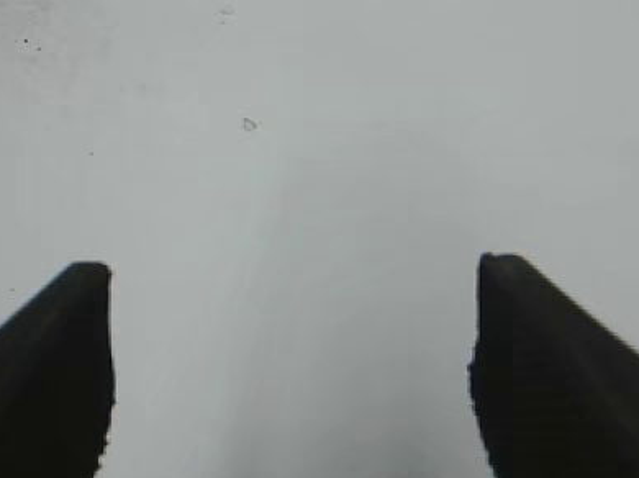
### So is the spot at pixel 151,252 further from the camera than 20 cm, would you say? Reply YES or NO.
YES

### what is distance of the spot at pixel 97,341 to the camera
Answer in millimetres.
110 mm from the camera.

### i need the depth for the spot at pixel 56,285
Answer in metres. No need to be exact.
The camera is 0.11 m from the spot at pixel 56,285.

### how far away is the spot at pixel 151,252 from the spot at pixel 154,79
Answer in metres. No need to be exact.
Around 0.10 m, point to point.

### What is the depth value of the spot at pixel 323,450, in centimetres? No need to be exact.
It's about 33 cm away.

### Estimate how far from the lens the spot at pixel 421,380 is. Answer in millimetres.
Roughly 350 mm.

